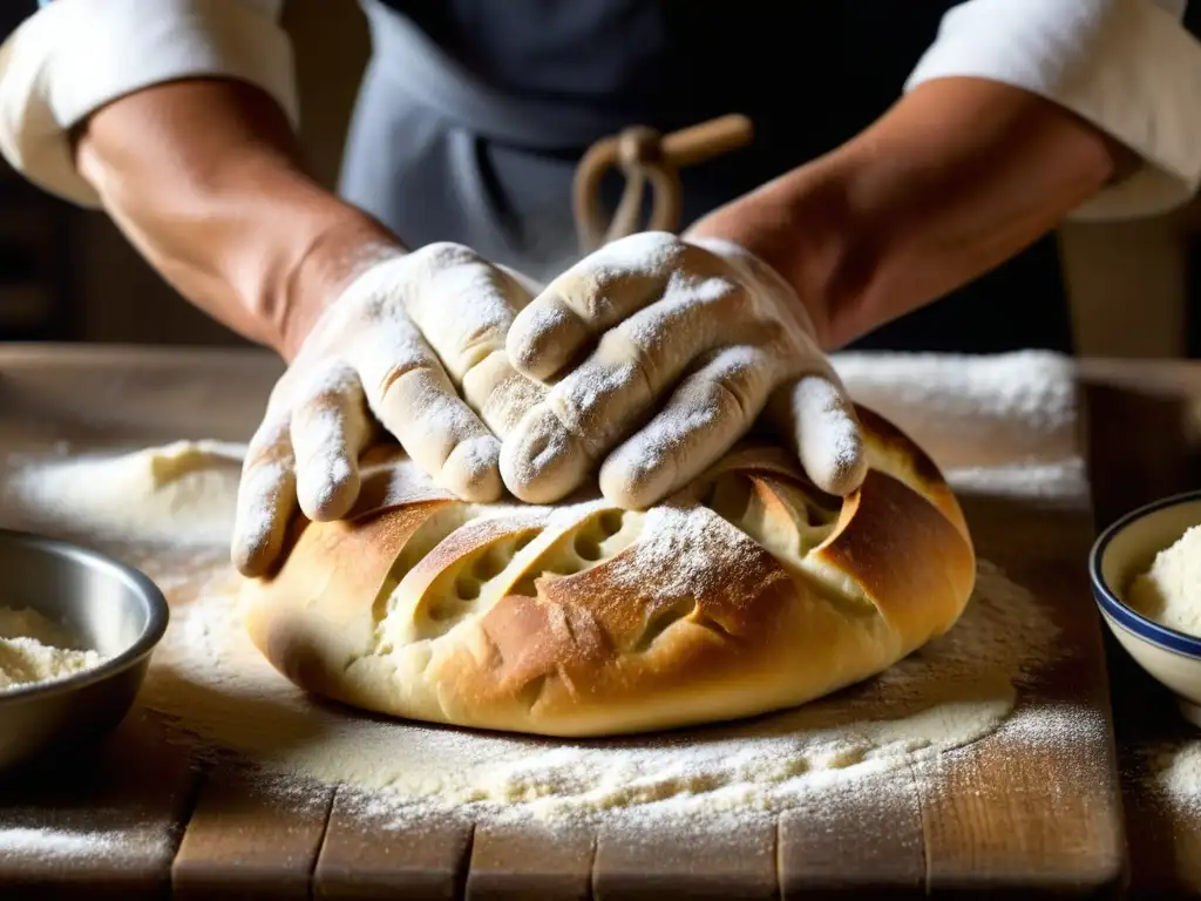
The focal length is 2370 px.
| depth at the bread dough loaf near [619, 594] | 82 centimetres |
